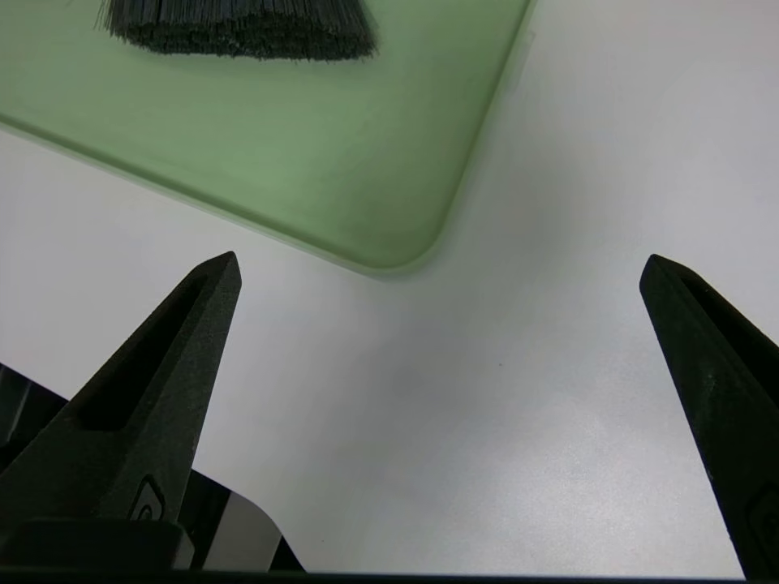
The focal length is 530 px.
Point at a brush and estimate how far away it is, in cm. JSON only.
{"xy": [264, 29], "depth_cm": 26.5}
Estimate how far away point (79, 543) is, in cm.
5.6
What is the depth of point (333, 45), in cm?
27.5
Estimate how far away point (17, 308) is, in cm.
33.0
